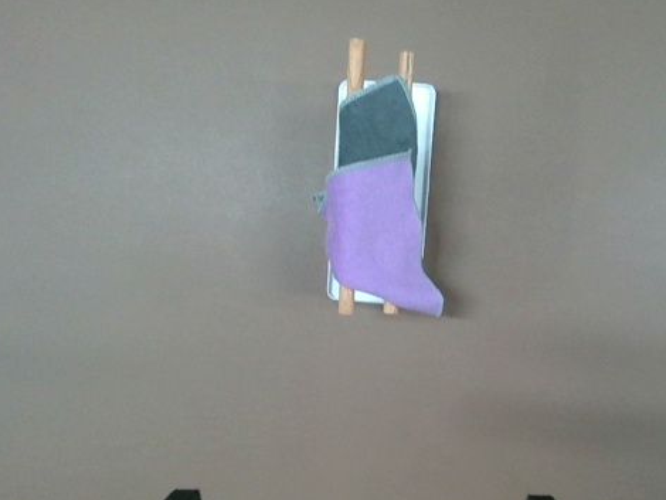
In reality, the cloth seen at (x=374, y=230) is 9.3cm wide.
